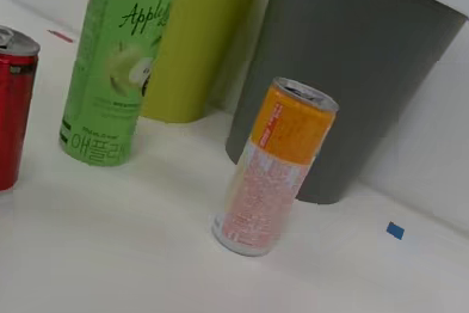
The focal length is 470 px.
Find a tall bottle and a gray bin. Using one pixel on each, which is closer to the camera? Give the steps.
Tall bottle: at (127, 13), depth ≈ 35.1 cm
Gray bin: at (371, 48), depth ≈ 42.2 cm
Comparison: 35.1 < 42.2
Answer: tall bottle
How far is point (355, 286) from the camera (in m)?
0.403
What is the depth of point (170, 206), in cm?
40.4
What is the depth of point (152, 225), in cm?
36.9
